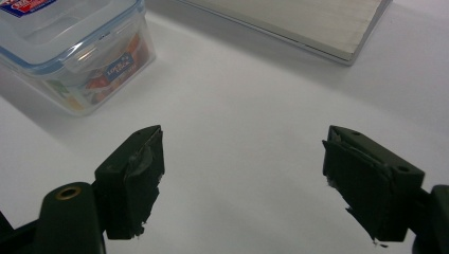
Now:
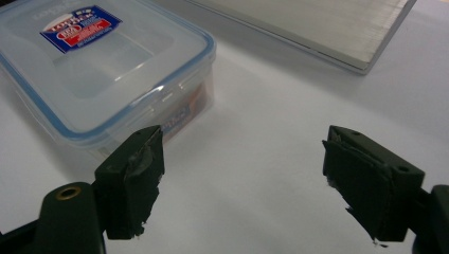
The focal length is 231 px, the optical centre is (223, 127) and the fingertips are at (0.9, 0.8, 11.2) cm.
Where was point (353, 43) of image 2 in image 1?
[338, 36]
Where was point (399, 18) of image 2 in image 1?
[379, 10]
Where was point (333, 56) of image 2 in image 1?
[318, 48]
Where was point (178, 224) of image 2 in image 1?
[173, 220]
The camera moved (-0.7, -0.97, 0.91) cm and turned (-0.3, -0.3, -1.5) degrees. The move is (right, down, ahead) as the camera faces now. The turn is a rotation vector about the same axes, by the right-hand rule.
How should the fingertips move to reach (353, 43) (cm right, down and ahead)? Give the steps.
In image 1: (338, 36)
Lens distortion: small
Corrected for the turn = (338, 36) rotated by (0.3, 0.3, 1.5) degrees = (342, 37)
Disparity in x = 342 - 353 = -11 px
Pixels from centre = 342 - 223 = 119 px
Depth = (focal length * move right - pixels from centre * move ahead) / disparity = (231 * (-0.7) - 119 * 0.91) / (-11) = (-161.7 - 108.29) / (-11) = -269.99 / (-11) = 24.5 cm
Right of the camera = (x - centre x) * depth / focal length = (353 - 223) * 24.5 / 231 = 13.8 cm
Down from the camera = (y - centre y) * depth / focal length = (43 - 127) * 24.5 / 231 = -8.9 cm
Offset = (right, down, depth) - fingertips = (13.8, -8.9, 24.5) - (0.9, 0.8, 11.2) = (12.9, -9.7, 13.3) cm
If I closed now, would that point be between the fingertips? no
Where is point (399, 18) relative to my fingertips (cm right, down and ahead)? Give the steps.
In image 1: (379, 10)
Lens distortion: small
Corrected for the turn = (379, 10) rotated by (0.3, 0.3, 1.5) degrees = (384, 12)
Disparity in x = 384 - 399 = -15 px
Pixels from centre = 384 - 223 = 161 px
Depth = (focal length * move right - pixels from centre * move ahead) / disparity = (231 * (-0.7) - 161 * 0.91) / (-15) = (-161.7 - 146.51) / (-15) = -308.21 / (-15) = 20.5 cm
Right of the camera ≈ 15.8 cm
Down from the camera ≈ -9.9 cm
Offset = (right, down, depth) - fingertips = (15.8, -9.9, 20.5) - (0.9, 0.8, 11.2) = (14.9, -10.7, 9.3) cm
If I closed now, would that point be between the fingertips? no
